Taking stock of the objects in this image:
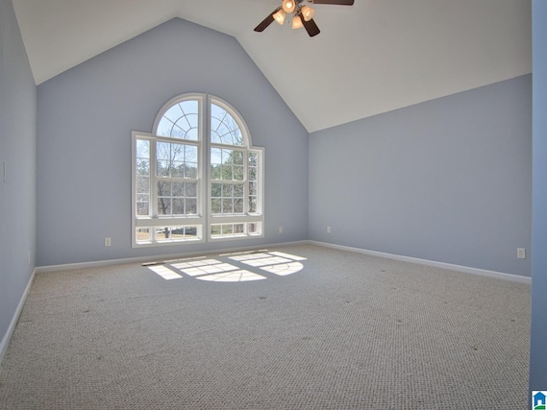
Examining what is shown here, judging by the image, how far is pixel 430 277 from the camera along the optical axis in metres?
3.69

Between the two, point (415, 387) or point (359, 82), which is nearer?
point (415, 387)

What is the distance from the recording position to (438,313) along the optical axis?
2554 millimetres

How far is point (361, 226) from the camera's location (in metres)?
5.31

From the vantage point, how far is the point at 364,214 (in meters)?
5.25

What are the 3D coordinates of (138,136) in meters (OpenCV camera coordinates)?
(-2.00, -1.02, 4.57)

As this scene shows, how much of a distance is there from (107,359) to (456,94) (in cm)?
470

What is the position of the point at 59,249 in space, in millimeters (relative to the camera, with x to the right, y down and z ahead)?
(-2767, 570, 3966)

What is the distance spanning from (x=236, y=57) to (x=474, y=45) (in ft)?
12.0

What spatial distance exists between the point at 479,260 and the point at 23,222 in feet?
16.5

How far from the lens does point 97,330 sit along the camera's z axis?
7.22 ft

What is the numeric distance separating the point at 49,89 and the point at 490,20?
513cm

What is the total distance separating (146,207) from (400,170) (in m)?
3.93

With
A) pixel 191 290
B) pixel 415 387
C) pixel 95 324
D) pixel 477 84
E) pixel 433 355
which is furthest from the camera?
pixel 477 84

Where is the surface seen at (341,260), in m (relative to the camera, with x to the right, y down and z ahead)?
(1.04, 0.85, 4.66)

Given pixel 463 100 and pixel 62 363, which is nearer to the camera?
pixel 62 363

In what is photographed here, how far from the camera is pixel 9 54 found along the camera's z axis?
2214 mm

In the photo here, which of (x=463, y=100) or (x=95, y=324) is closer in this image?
(x=95, y=324)

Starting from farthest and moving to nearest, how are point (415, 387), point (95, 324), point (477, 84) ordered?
point (477, 84)
point (95, 324)
point (415, 387)

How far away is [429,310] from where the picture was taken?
2621 mm

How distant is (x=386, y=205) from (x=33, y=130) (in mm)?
4850

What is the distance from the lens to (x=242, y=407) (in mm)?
1381
